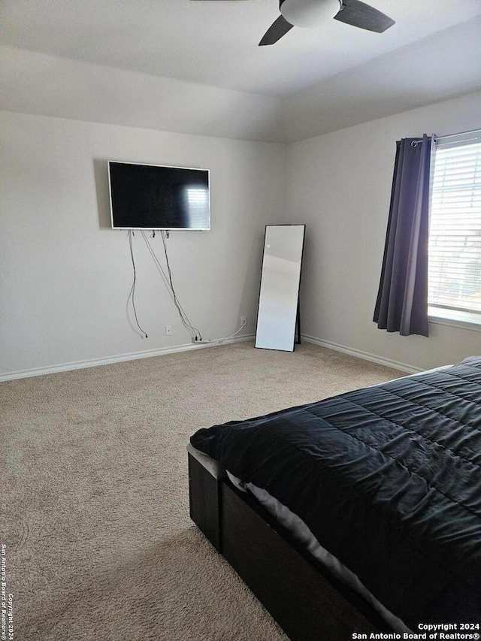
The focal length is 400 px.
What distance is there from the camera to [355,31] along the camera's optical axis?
104 inches

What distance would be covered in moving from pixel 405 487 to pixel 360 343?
3.35 metres

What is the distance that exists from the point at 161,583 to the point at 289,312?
350 cm

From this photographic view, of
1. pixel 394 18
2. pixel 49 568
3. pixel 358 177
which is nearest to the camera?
pixel 49 568

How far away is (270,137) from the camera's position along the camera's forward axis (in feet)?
15.6

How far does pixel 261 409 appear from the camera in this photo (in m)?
3.15

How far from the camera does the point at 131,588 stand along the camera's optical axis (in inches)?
62.8

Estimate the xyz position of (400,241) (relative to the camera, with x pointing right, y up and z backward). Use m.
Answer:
(1.47, 0.72, -3.68)

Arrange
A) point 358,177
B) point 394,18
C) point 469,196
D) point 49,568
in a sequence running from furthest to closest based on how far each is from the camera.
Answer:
point 358,177 → point 469,196 → point 394,18 → point 49,568

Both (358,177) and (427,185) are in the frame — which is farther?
(358,177)

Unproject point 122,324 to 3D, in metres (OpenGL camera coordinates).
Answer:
(-1.26, -0.04, -4.29)

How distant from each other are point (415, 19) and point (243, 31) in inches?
42.5

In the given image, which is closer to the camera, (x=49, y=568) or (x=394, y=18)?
(x=49, y=568)

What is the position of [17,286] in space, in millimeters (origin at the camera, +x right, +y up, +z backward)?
(-2053, 312, -3689)

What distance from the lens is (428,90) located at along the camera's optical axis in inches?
128

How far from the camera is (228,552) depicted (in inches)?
65.1

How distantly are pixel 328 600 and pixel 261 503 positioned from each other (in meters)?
0.37

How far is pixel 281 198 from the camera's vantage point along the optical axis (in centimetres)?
514

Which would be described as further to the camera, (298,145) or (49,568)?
(298,145)

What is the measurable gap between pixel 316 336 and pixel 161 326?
1895 millimetres

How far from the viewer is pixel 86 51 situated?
2.87 meters

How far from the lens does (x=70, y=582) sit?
1626mm

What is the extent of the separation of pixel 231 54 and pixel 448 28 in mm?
1465
